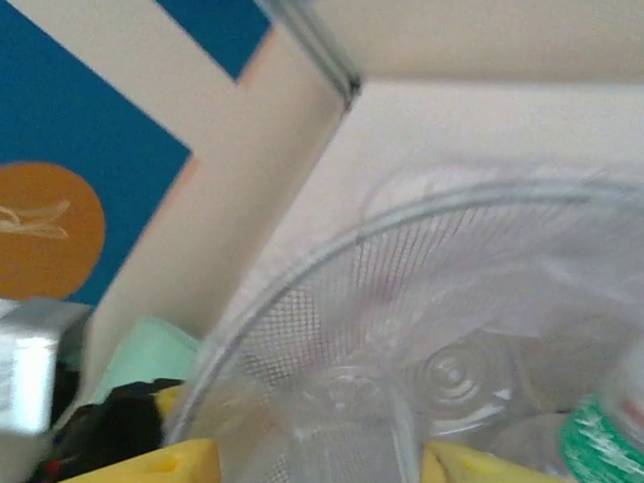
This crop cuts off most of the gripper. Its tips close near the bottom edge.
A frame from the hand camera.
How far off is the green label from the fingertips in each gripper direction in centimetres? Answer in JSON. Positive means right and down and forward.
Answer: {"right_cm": 9.5, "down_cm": 5.3, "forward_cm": 5.0}
